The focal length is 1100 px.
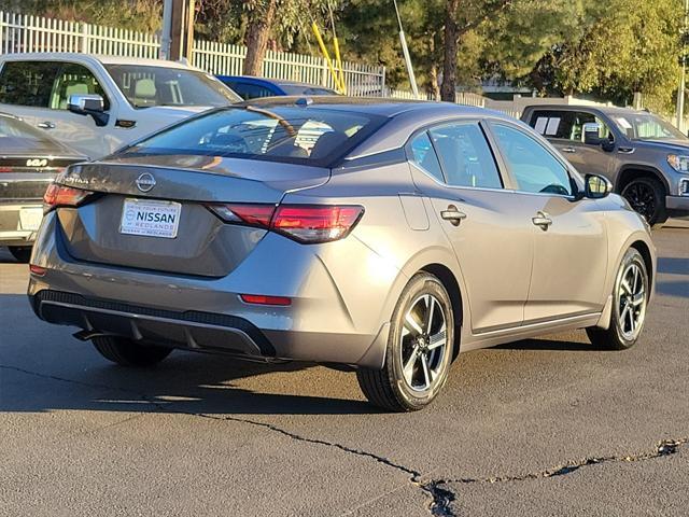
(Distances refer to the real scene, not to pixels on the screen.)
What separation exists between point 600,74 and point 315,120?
38.9m

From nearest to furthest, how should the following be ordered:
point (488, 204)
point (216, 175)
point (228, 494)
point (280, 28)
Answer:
point (228, 494) < point (216, 175) < point (488, 204) < point (280, 28)

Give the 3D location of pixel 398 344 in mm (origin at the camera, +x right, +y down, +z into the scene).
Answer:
(262, 413, 5289)

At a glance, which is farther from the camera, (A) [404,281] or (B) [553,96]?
(B) [553,96]

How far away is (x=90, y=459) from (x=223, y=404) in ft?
3.48

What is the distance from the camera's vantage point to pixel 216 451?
4.79 meters

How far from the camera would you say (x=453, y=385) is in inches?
245

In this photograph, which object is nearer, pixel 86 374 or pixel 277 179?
pixel 277 179

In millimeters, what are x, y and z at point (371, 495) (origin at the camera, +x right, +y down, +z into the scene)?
(108, 935, 4320)

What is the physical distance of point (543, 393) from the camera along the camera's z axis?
20.1 ft

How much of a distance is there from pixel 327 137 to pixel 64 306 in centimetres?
155

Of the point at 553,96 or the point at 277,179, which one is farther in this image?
the point at 553,96

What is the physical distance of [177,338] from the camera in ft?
16.6

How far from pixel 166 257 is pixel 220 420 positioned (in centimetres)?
84

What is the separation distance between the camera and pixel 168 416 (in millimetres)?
5332

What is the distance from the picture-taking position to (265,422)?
529 cm

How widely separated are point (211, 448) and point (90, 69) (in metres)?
8.43

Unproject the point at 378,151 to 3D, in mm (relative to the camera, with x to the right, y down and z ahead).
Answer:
(170, -538, 5508)

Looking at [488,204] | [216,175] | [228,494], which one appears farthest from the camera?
[488,204]

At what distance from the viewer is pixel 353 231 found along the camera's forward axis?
16.5ft

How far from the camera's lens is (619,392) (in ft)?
20.4

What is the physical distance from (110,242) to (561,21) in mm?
28763

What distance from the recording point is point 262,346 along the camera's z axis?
16.1 feet
